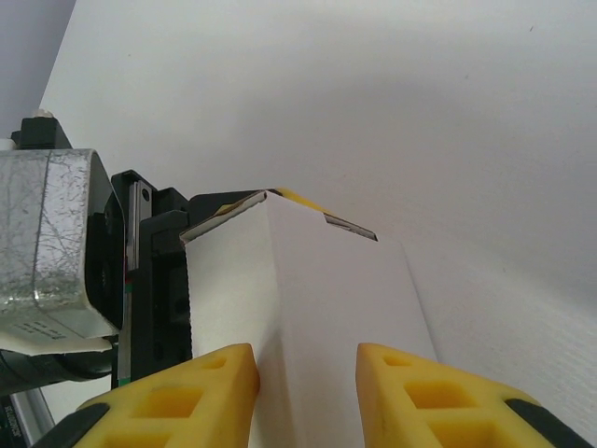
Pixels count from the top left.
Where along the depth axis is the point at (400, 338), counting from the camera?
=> approx. 136 mm
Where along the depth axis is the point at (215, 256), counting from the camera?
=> approx. 115 mm
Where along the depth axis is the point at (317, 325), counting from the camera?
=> approx. 102 mm
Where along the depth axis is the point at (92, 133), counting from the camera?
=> approx. 379 mm
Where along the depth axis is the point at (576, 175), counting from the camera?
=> approx. 138 mm
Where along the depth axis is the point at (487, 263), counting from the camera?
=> approx. 151 mm
